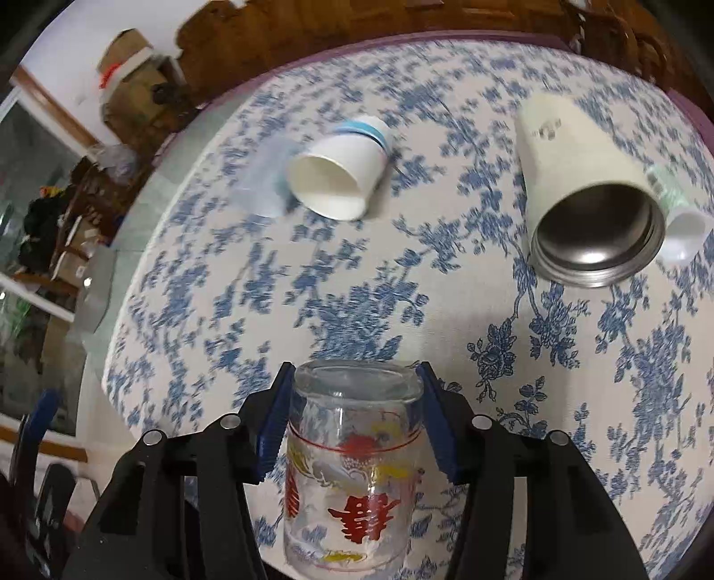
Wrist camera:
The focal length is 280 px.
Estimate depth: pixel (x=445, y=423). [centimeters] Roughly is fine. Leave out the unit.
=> 8
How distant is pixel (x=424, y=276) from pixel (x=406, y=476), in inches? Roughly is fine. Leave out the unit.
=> 5
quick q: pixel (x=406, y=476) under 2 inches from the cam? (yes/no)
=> No.
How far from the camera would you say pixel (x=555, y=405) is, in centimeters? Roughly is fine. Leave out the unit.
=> 12
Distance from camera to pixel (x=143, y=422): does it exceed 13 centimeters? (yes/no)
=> Yes.
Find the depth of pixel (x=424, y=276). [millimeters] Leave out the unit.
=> 184
